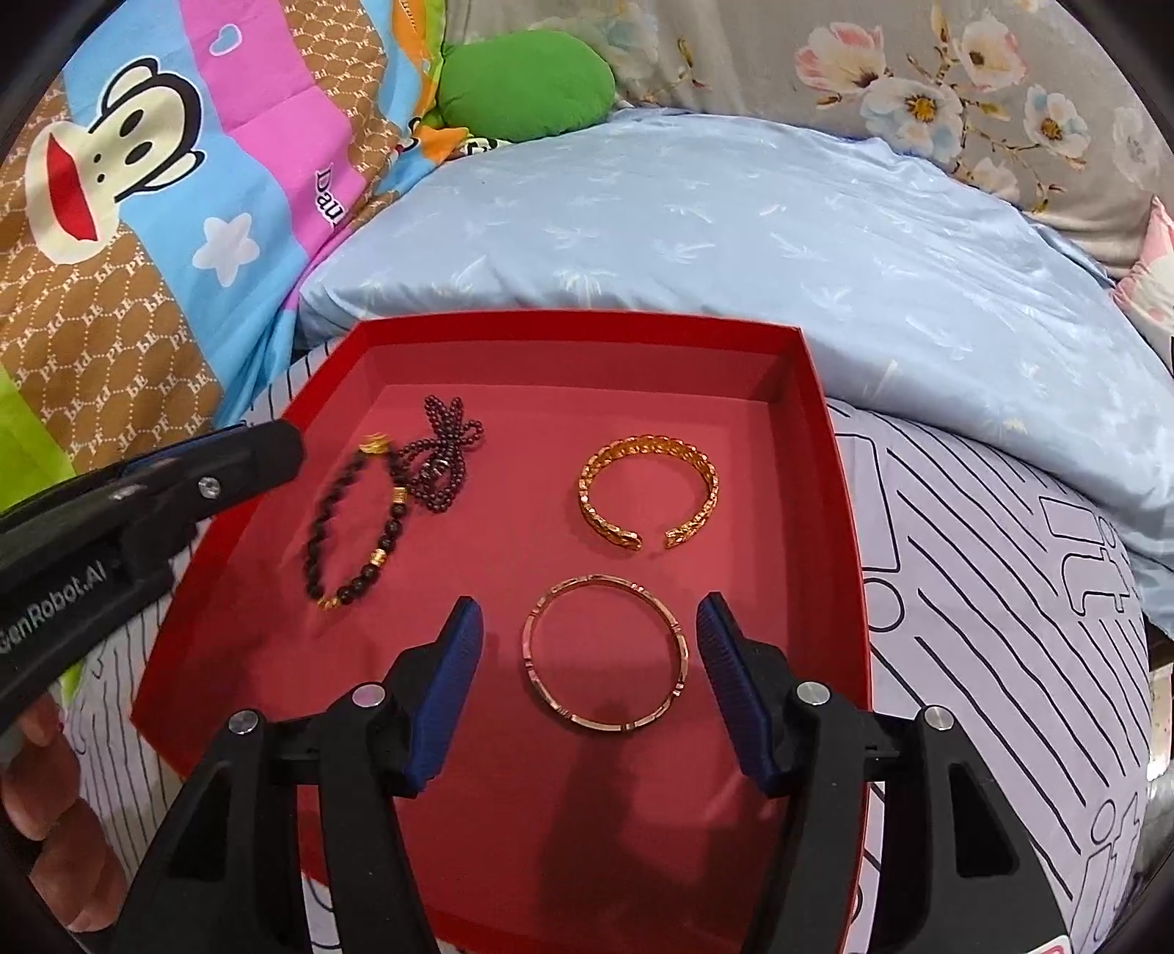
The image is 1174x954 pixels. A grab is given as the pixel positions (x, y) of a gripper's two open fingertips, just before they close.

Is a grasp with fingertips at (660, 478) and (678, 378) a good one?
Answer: No

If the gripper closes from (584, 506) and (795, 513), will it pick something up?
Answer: No

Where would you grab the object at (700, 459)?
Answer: [[558, 485], [740, 492]]

